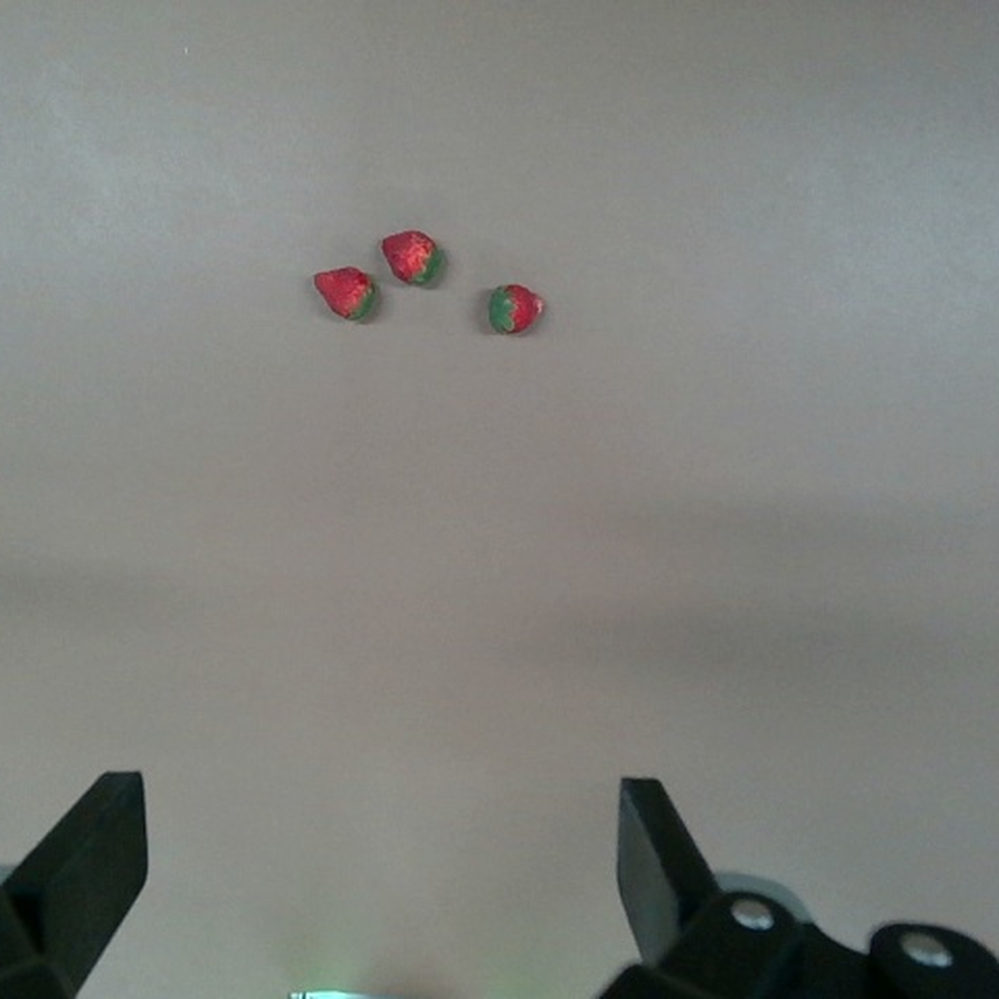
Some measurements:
What is the fingertip distance to the red strawberry at (513,306)? I need it in centimeters.
40 centimetres
